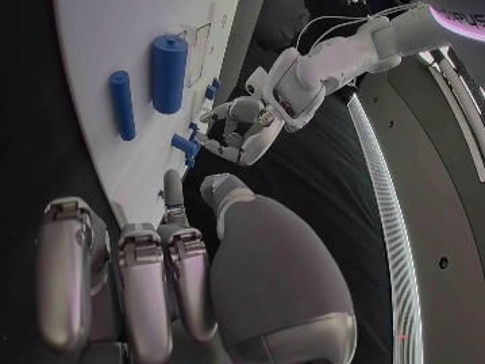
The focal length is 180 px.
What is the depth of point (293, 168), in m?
1.25
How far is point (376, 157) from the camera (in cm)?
178.7
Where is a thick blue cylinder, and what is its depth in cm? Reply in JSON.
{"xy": [169, 53], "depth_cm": 13.1}
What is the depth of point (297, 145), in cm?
139.1
